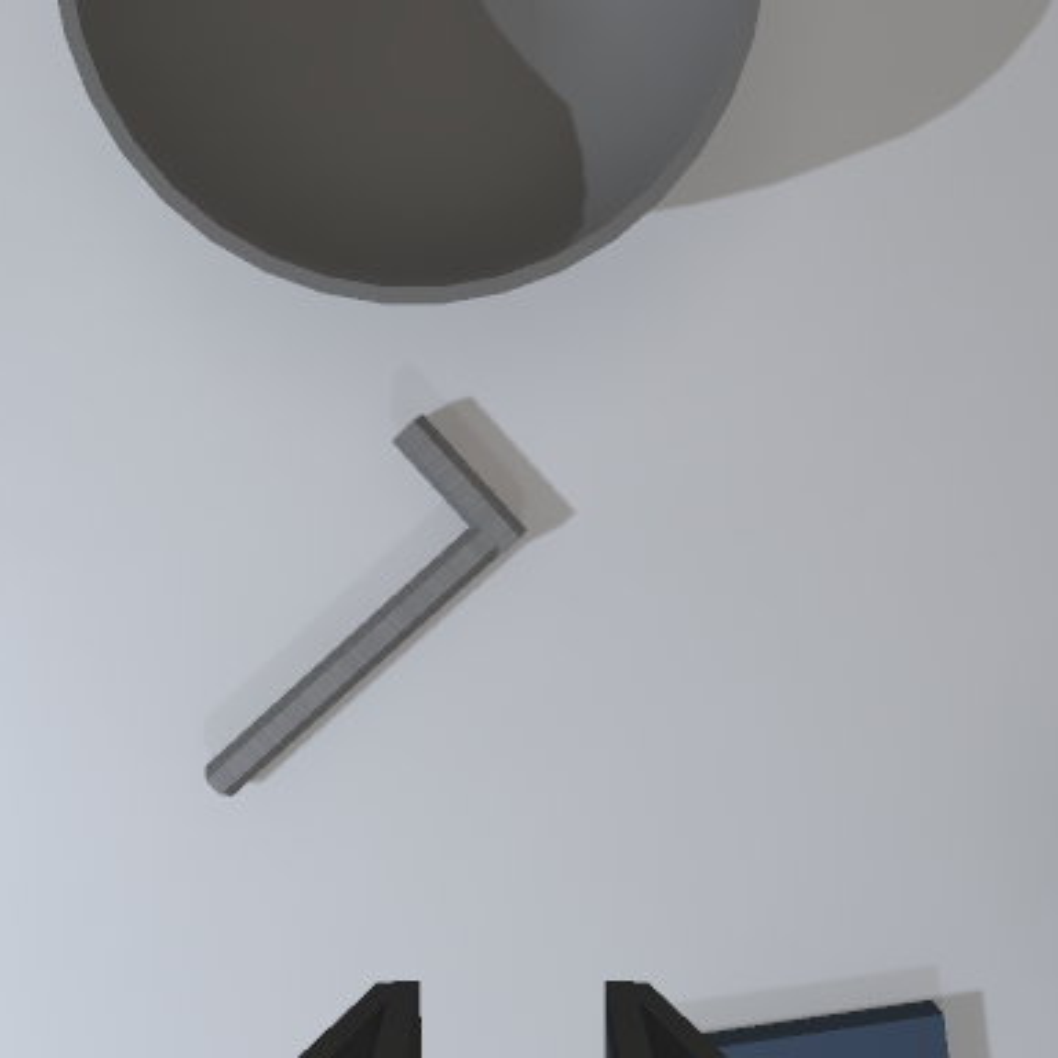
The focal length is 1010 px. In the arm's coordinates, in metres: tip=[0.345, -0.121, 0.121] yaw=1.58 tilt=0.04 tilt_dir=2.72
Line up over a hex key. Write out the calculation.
Hex key: at (389, 618)
Where the gripper would land: (505, 732)
Error right in the image ~ -0.025 m
Error up in the image ~ 0.028 m
Image right, in the arm's axes = (cos(yaw), sin(yaw)) = (cos(1.58), sin(1.58)) = (-0.009, 1.000)
Image up, in the arm's axes = (-sin(yaw), cos(yaw)) = (-1.000, -0.009)
Move = error right * image right + error up * image up = -0.025 * (-0.009, 1.000) + 0.028 * (-1.000, -0.009) = (-0.028, -0.025) m
New position = tip + move = (0.345, -0.121) + (-0.028, -0.025) = (0.317, -0.146) m
Distance to move = sqrt((-0.028)**2 + (-0.025)**2) = 0.038 m
Lined up to begin with (within 0.02 m)? 0.038 >= 0.02, so no
